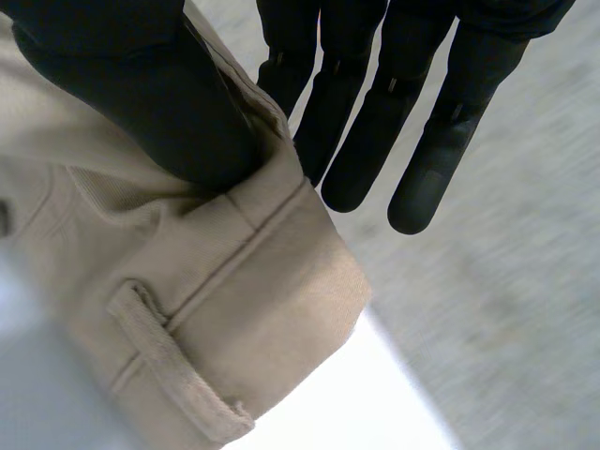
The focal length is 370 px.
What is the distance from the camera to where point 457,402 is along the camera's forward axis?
0.504m

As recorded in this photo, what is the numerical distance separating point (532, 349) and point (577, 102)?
12.37 inches

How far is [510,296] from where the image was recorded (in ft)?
1.571

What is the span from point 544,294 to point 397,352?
206 millimetres

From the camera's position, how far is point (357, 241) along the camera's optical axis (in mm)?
558

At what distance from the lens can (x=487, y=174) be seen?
0.490 meters

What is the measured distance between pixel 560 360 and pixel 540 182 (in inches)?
8.86

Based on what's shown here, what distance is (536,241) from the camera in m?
0.468

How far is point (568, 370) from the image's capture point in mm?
454

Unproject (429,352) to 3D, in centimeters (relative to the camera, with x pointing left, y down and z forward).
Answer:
(-18.7, 18.3, 51.7)

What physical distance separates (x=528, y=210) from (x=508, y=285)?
3.95 inches

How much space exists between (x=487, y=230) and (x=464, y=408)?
245 mm

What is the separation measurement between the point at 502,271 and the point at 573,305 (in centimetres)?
8.7

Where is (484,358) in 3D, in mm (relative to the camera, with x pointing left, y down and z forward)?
(-251, 183, 491)

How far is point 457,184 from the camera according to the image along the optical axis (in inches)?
19.87

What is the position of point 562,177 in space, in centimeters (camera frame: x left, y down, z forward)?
(-33.3, -5.5, 45.7)

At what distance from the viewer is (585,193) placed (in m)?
0.448

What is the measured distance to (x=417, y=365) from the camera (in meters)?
0.523
